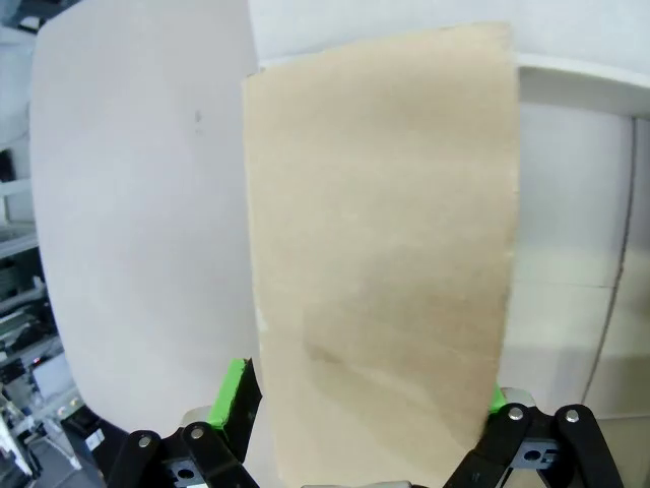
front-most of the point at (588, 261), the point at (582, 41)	The point at (582, 41).
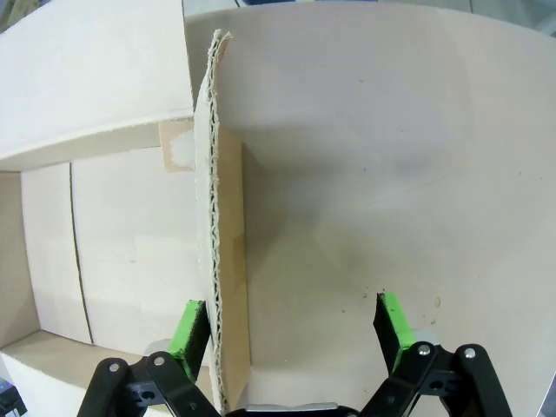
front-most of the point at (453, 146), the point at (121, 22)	The point at (121, 22).
